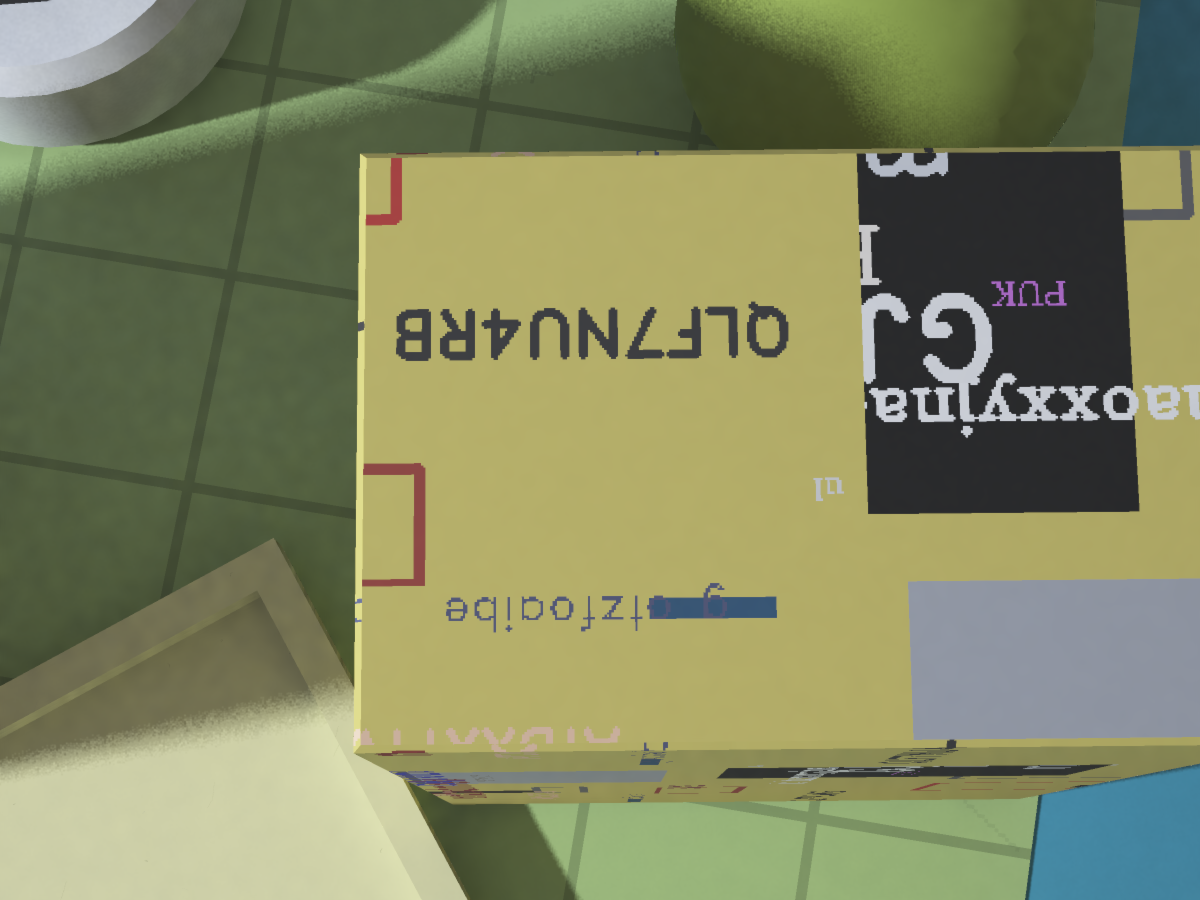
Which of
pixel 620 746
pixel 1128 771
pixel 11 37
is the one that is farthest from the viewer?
pixel 11 37

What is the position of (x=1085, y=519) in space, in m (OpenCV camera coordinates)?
(0.052, 0.007, 0.242)

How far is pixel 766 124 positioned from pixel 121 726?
0.152 m

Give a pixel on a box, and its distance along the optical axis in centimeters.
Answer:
(778, 472), 24.3 centimeters

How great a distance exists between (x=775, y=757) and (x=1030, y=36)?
0.155 m

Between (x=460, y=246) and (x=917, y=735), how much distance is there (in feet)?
0.235

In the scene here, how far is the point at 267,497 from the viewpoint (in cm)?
40.8

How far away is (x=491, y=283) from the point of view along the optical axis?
0.247 meters

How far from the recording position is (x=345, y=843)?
393 millimetres

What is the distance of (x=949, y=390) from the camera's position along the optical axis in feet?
0.802

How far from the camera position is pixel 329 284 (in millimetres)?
415

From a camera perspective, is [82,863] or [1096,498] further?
[82,863]

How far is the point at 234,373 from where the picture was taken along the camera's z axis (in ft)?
1.352

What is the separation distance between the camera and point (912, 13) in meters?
0.356

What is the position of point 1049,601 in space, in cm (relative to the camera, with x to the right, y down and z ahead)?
(4.7, 1.6, 24.0)

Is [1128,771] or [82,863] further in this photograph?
[82,863]

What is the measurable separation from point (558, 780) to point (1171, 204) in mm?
114

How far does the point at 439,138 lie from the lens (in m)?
0.420
